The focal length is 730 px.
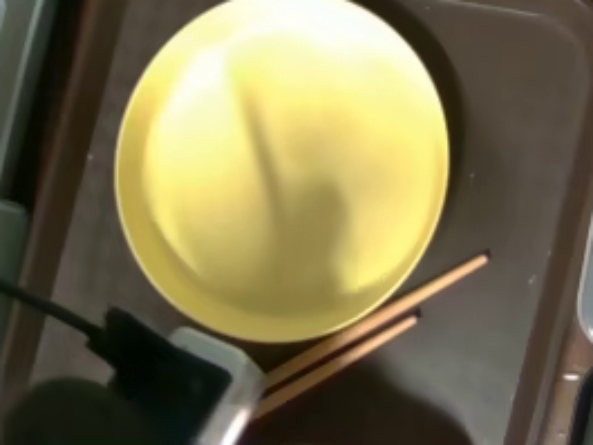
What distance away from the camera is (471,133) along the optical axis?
369 millimetres

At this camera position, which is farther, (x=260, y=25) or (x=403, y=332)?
(x=260, y=25)

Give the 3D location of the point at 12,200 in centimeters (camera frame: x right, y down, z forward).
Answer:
(-16.9, -1.4, 44.8)

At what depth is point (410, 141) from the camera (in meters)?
0.38

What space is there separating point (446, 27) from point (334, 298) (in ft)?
0.51

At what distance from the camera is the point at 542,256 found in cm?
35.3

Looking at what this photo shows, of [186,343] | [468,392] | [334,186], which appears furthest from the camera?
[334,186]

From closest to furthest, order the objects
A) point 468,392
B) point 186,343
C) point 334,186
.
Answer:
point 186,343 → point 468,392 → point 334,186

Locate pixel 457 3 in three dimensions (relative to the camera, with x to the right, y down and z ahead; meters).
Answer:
(0.086, -0.116, 0.375)

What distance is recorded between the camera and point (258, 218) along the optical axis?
1.329 ft

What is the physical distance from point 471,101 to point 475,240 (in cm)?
7.2

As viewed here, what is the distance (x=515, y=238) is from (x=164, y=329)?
0.20 meters

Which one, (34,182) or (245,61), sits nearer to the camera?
(245,61)

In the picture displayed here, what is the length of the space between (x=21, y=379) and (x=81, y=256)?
0.270 feet

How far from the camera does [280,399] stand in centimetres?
39.6

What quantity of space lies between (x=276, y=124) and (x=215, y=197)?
0.177 feet

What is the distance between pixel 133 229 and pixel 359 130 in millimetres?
139

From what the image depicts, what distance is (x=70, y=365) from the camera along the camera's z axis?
0.44m

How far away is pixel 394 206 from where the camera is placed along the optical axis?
1.240 feet

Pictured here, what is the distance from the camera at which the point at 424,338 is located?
37.2 centimetres

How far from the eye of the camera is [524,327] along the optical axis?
354mm

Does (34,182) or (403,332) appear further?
(34,182)

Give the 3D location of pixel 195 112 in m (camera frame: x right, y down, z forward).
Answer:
(-0.057, -0.063, 0.420)
